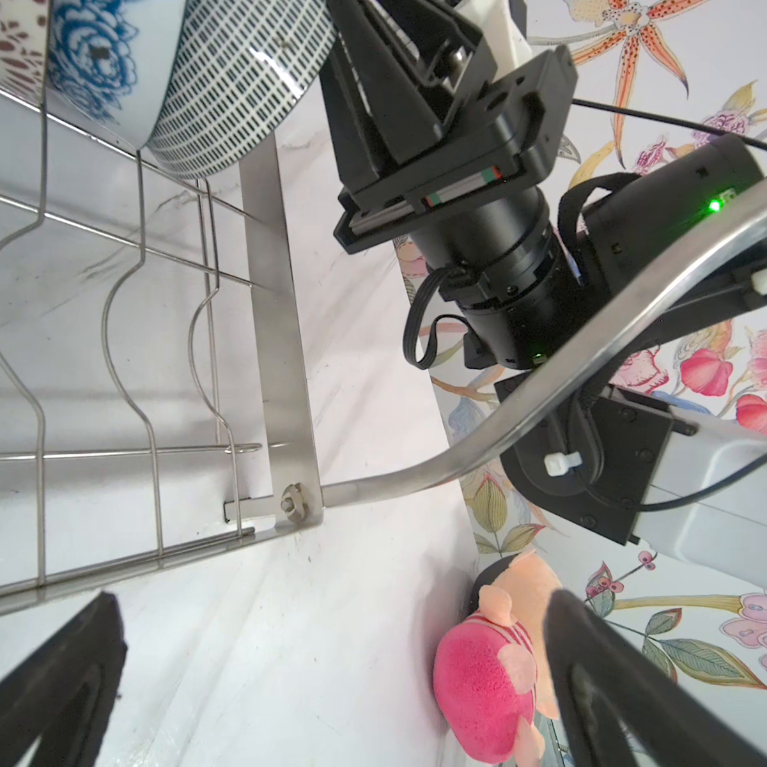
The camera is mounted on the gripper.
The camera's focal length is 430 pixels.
**Would you say the flat steel end bar at (x=286, y=333) is less than 20 cm from the gripper's fingertips?**
Yes.

**what move, relative to the hand itself, reaches the blue floral bowl at (x=100, y=66)
[cm] Count right and up and forward as positive.**
(-7, +11, +11)

**In the gripper's frame of reference, is the pink-striped plush toy at (x=484, y=691) up or down from the jaws' axis, and how much? [cm] Use signs: + is up.**
-25

**How far must the jaws travel forward to reach the level of the pink-striped plush toy at (x=484, y=691)? [cm]**
12

**Before grasping the navy dashed bowl at (x=234, y=100), does the gripper need to go left?**
Yes.

